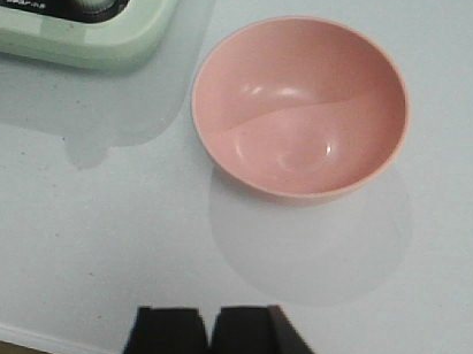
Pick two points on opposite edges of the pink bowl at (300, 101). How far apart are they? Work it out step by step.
True span ~ 13.6 cm
Edges: (205, 60), (394, 154)
Span in the image = sqrt((394 - 205)**2 + (154 - 60)**2) = 211 px
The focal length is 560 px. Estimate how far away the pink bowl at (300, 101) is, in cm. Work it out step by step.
Depth = focal length * true span / span in the image = 560 * 13.6 / 211 = 36.1 cm
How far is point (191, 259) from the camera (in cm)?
37.3
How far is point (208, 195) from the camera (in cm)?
39.3
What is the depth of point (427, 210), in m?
0.382
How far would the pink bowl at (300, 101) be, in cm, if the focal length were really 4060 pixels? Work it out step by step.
Depth = focal length * true span / span in the image = 4060 * 13.6 / 211 = 261.7 cm
